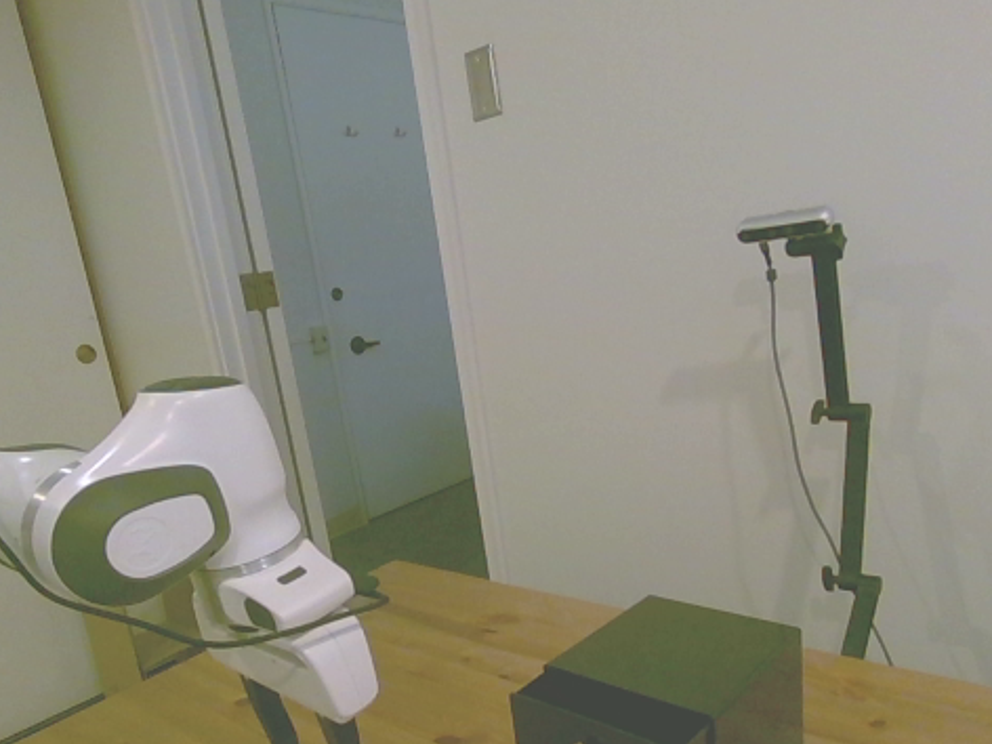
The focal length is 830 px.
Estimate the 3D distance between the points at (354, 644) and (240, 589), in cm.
8.9
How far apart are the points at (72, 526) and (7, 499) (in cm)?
9.3
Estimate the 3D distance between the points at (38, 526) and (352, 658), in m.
0.219
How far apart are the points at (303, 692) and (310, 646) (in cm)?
6.5
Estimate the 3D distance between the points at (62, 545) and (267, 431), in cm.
15.5
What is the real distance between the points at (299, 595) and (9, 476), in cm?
21.1
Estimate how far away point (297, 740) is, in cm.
73.1
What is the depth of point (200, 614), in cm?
69.8
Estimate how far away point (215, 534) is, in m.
0.551
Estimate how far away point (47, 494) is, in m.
0.517
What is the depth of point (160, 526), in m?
0.522
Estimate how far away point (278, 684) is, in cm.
64.5
